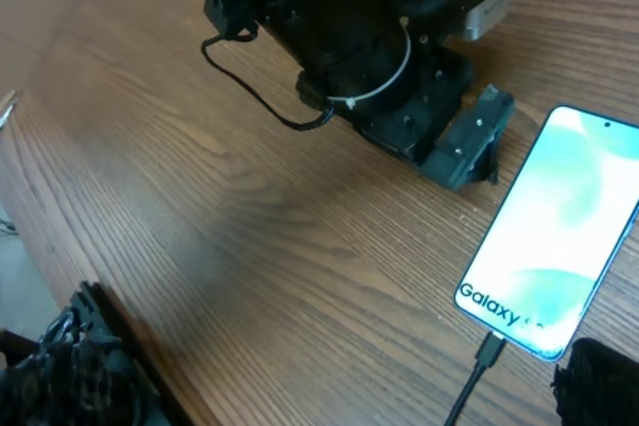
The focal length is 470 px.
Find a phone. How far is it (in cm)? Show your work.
Position in the image: (581, 188)
Edge pixels: (503, 335), (616, 121)
Span in the image = sqrt((616 - 503)^2 + (335 - 121)^2) = 242 px
Physical span ≈ 15.8 cm
Depth = focal length * physical span / span in the image = 470 * 15.8 / 242 = 30.7 cm
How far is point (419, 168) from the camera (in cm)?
28.1
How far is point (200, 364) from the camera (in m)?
0.419
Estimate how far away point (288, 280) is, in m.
0.398
